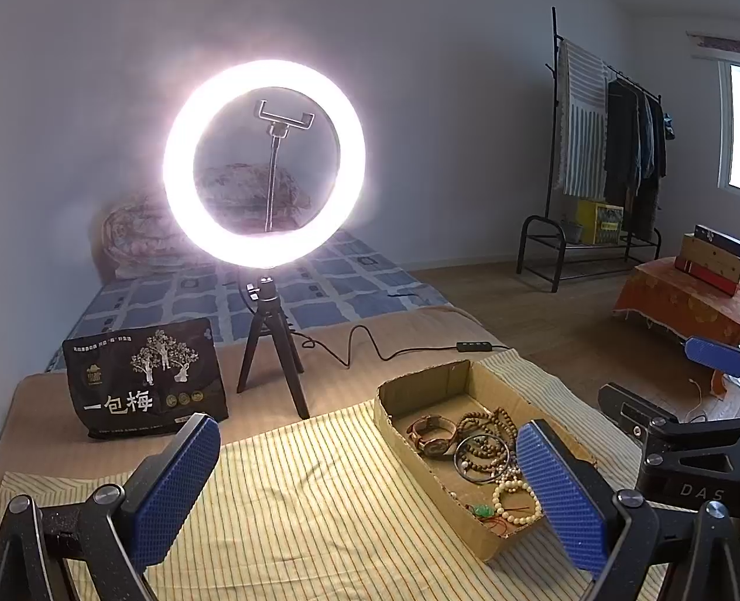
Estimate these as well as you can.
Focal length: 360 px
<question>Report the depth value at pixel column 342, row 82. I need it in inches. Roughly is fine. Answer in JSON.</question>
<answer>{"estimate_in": 60}</answer>
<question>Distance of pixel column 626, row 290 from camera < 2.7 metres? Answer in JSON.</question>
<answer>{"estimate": true}</answer>
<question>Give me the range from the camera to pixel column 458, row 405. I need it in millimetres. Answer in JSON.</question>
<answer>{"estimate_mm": 511}</answer>
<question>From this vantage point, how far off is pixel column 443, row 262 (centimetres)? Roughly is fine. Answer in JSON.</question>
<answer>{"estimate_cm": 214}</answer>
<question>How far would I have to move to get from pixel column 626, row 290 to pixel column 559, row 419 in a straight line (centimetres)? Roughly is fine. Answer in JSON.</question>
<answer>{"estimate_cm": 141}</answer>
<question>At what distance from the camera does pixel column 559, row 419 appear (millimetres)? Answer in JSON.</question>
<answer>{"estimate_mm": 476}</answer>
